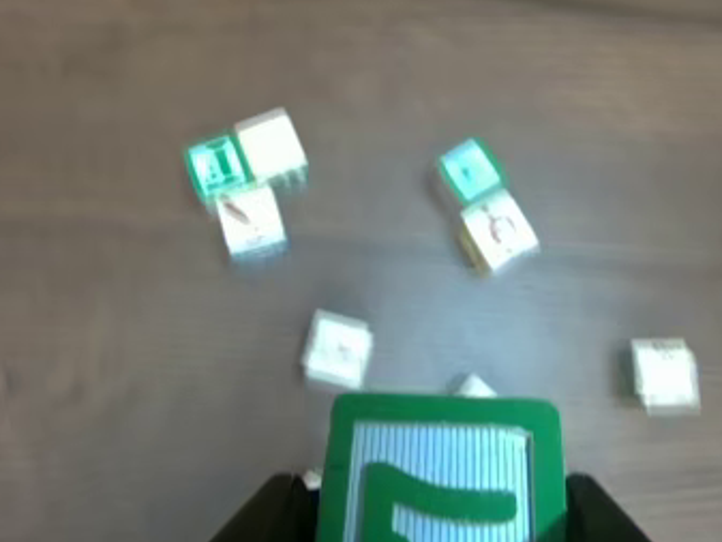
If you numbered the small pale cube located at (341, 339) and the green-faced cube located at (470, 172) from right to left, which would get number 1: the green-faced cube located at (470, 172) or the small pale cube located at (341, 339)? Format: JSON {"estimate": "the green-faced cube"}
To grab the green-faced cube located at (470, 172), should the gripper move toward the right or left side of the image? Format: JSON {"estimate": "right"}
